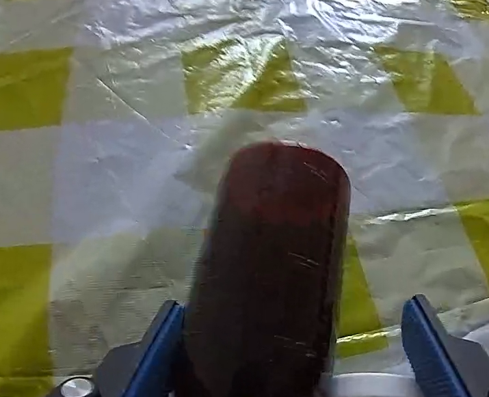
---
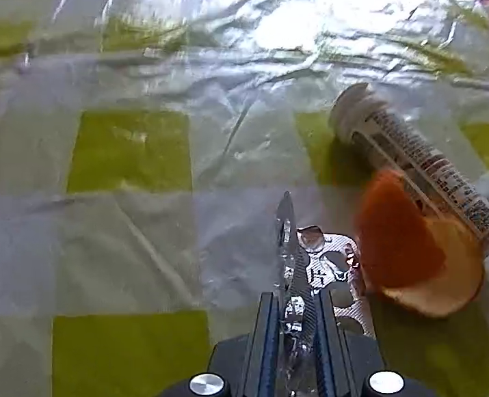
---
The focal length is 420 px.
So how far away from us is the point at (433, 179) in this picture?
Roughly 0.163 meters.
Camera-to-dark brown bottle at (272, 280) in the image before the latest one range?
Roughly 0.100 meters.
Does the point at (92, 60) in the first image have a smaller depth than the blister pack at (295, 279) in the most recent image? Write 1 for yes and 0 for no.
0
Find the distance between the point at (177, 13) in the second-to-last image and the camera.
Roughly 0.220 meters.
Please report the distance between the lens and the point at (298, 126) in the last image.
Roughly 0.217 meters.
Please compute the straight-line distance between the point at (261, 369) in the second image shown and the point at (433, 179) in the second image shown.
Roughly 0.120 meters.
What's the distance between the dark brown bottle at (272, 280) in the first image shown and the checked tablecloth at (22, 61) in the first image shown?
Roughly 0.172 meters.
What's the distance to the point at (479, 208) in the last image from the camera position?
Roughly 0.152 meters.
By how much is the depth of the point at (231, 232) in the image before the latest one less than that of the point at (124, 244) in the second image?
0.050 meters.
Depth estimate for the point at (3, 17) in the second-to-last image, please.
Roughly 0.201 meters.
